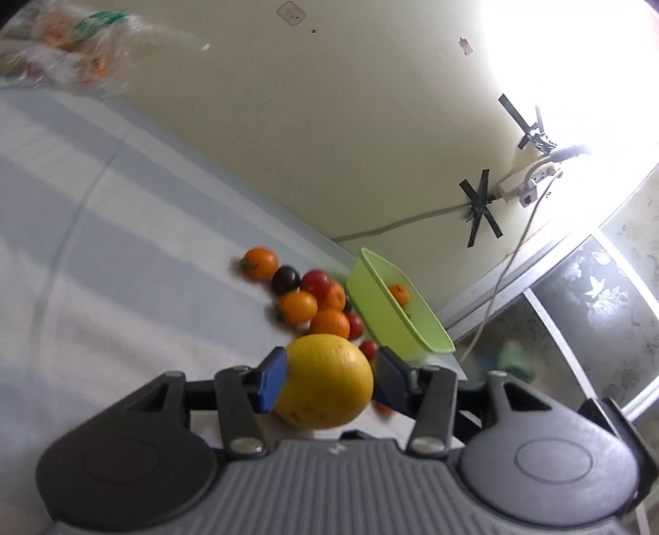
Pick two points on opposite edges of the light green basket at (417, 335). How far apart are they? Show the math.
Actual span ~ 14.7 cm
Edges: (357, 261), (425, 355)
Span in the image = sqrt((425 - 357)**2 + (355 - 261)**2) = 116 px
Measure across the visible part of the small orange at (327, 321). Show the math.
Actual span ~ 3.2 cm
Edges: (312, 319), (349, 325)
Span in the image = sqrt((349 - 312)**2 + (325 - 319)**2) = 37 px
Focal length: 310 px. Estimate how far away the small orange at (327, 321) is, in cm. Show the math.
Depth = focal length * actual span / span in the image = 310 * 3.2 / 37 = 26.8 cm
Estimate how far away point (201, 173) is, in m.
0.31
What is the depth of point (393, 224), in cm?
55.8
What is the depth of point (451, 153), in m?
0.47
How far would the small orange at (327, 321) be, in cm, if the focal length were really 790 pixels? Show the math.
Depth = focal length * actual span / span in the image = 790 * 3.2 / 37 = 68.3 cm
